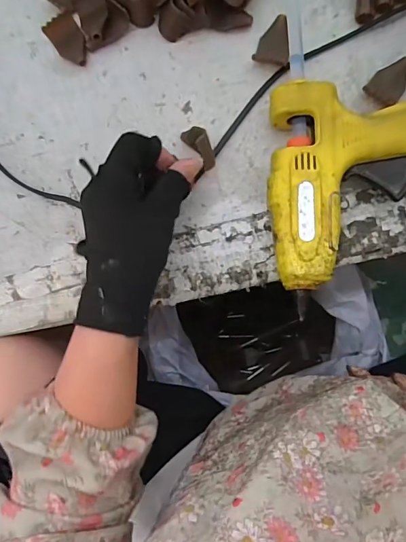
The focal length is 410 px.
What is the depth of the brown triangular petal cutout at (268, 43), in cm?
33.4
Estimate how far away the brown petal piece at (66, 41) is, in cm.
35.0
